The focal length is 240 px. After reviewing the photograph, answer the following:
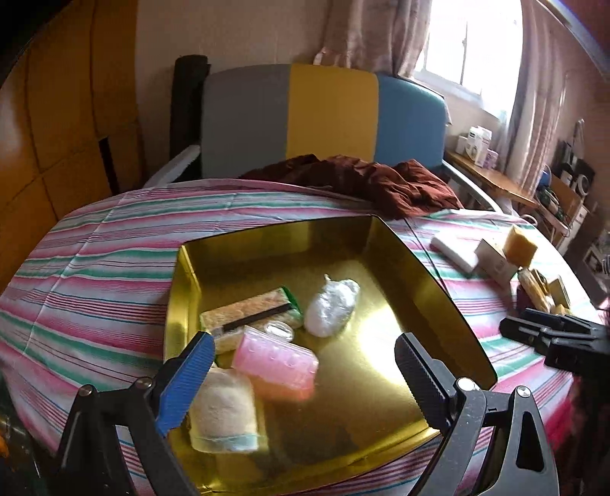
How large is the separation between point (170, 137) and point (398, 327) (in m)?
1.23

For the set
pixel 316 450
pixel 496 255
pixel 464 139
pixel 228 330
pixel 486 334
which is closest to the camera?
pixel 316 450

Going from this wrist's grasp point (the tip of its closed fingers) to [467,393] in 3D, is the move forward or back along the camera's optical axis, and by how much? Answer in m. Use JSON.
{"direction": "back", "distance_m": 0.072}

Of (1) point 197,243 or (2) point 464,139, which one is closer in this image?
(1) point 197,243

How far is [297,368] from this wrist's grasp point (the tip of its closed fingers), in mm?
65

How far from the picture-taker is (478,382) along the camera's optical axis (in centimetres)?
16.6

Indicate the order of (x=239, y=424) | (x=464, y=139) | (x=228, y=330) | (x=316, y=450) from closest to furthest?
(x=239, y=424), (x=316, y=450), (x=228, y=330), (x=464, y=139)

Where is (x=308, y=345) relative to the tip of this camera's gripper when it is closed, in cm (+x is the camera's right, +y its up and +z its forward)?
(0.5, -4.7, 10.5)

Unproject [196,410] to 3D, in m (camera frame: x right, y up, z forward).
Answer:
(-0.080, -0.107, 0.138)

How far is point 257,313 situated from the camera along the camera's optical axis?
23.6 cm

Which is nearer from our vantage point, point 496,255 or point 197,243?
point 197,243

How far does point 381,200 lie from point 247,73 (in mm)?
847

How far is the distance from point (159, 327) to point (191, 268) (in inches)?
3.61

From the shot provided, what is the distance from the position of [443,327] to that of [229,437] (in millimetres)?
239

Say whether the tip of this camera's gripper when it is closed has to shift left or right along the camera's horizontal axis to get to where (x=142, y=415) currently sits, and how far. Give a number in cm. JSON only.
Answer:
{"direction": "left", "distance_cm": 5.0}

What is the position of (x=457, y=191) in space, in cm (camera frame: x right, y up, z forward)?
(105.0, 51.8, 128.2)

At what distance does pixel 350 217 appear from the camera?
12.70 inches

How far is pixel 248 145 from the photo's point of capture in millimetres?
873

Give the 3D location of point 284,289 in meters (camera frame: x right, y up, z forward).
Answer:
(-0.021, -0.025, 0.272)

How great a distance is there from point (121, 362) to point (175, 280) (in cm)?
12.5

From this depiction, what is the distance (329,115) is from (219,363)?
3.160 feet

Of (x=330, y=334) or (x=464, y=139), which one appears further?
(x=464, y=139)

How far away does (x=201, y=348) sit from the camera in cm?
9.9

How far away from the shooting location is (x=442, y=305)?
0.23 m

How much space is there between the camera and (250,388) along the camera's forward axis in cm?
16.6

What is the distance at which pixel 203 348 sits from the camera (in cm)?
10.1

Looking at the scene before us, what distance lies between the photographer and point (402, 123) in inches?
32.71
